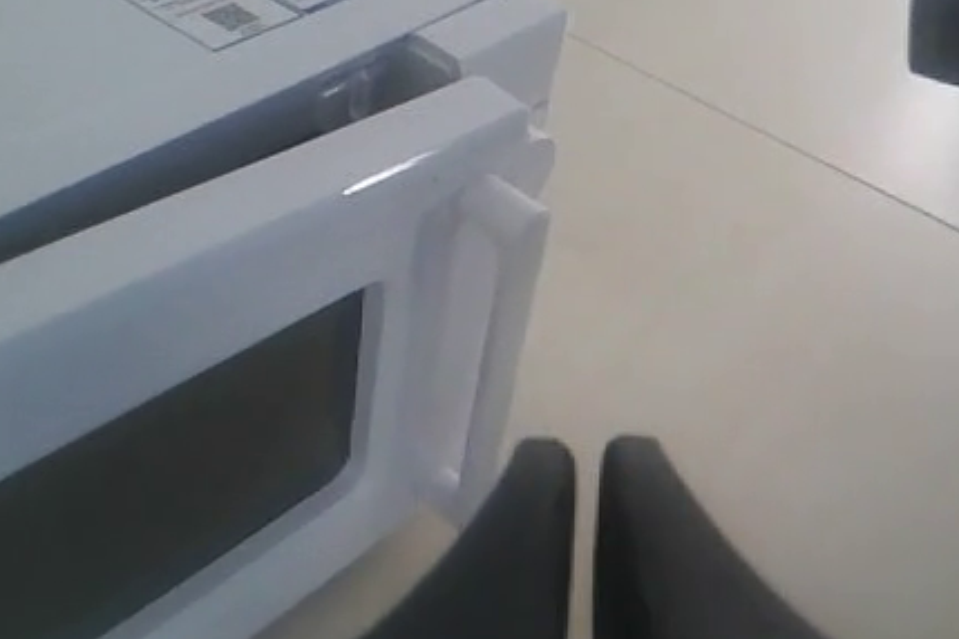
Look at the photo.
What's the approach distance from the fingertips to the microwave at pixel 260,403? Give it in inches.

Roughly 10.0 in ahead of the tips.

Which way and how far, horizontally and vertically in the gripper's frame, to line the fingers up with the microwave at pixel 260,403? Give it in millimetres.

Shift 125 mm left and 115 mm down.

